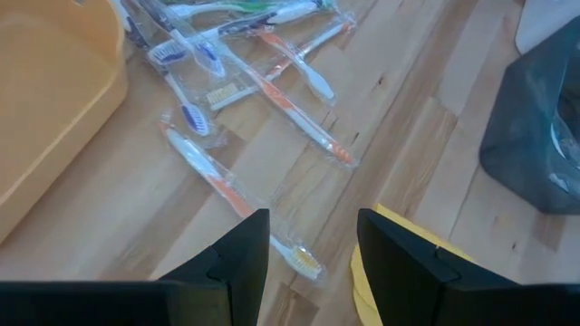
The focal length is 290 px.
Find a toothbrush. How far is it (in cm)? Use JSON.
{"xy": [321, 89], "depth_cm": 29.9}
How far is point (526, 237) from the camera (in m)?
0.326
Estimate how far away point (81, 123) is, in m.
0.194
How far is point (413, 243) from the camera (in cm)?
7.7
